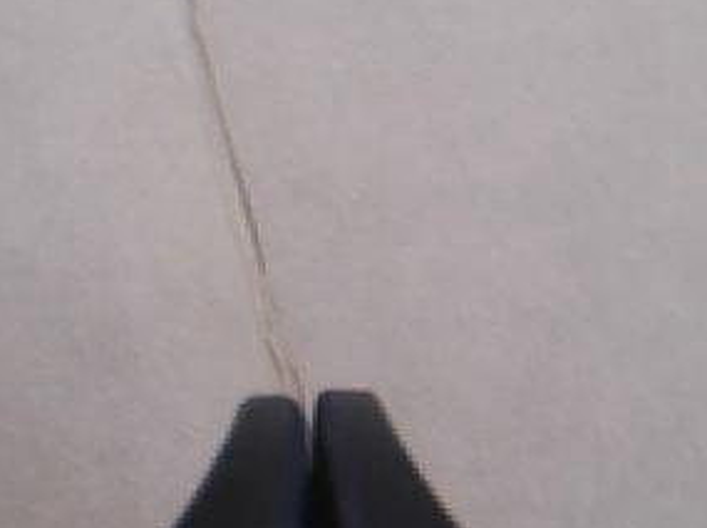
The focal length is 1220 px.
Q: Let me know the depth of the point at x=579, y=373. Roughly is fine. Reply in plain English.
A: Close to 32 centimetres.
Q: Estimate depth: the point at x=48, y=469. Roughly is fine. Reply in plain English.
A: I'd say 29 centimetres.
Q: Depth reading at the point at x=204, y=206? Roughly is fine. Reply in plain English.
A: 30 centimetres or so.
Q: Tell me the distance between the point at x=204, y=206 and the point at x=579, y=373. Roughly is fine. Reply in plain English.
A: About 10 centimetres apart.
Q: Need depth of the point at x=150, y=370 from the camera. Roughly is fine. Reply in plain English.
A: The depth is 30 centimetres.
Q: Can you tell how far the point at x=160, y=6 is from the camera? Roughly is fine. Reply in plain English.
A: Somewhere near 30 centimetres.
